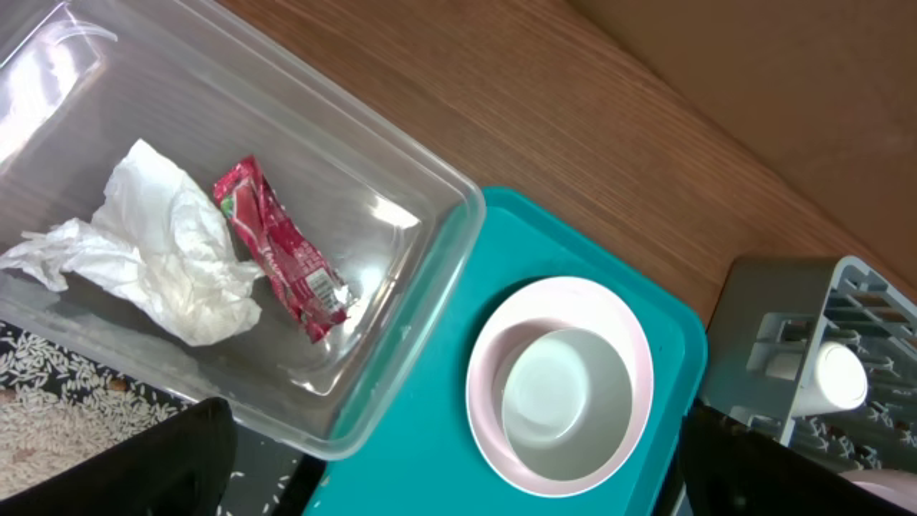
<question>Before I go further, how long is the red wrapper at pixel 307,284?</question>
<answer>about 129 millimeters</answer>
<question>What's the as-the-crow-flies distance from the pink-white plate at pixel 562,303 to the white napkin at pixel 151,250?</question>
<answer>about 314 millimeters</answer>
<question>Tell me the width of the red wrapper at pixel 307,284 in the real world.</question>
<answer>about 34 millimeters</answer>
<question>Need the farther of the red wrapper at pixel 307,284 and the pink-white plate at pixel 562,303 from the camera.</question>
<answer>the pink-white plate</answer>
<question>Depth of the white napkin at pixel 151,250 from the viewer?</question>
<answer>about 285 millimeters</answer>
